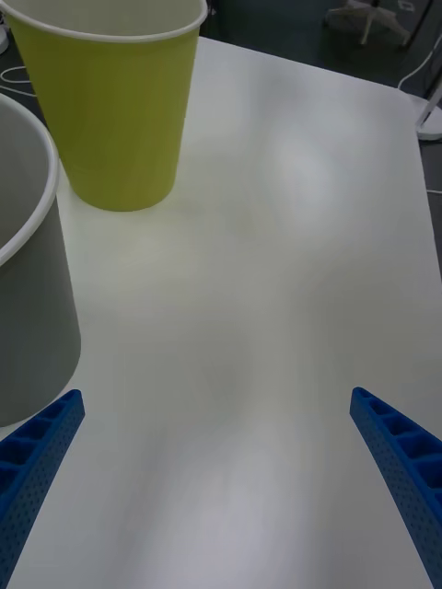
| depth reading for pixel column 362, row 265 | 51.7cm |
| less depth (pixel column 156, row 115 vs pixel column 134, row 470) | pixel column 134, row 470 |
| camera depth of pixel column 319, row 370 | 41.7cm |
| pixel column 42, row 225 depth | 20.4cm |
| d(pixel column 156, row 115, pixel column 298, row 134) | 37.2cm |
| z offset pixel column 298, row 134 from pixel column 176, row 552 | 38.0cm |
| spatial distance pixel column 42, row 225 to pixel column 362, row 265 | 43.7cm |
